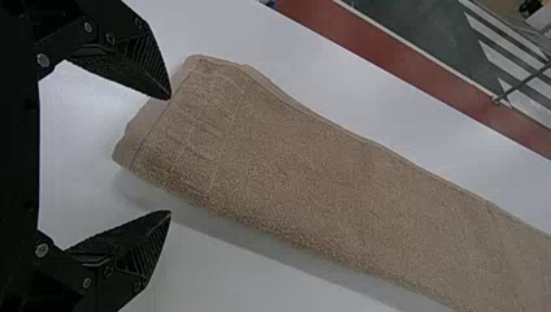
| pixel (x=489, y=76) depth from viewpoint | 333.8 cm |
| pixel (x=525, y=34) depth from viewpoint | 551.5 cm |
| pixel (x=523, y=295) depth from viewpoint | 32.1 cm |
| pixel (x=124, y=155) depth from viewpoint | 20.9 cm |
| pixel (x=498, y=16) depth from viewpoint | 547.7 cm |
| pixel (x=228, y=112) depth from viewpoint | 27.2 cm |
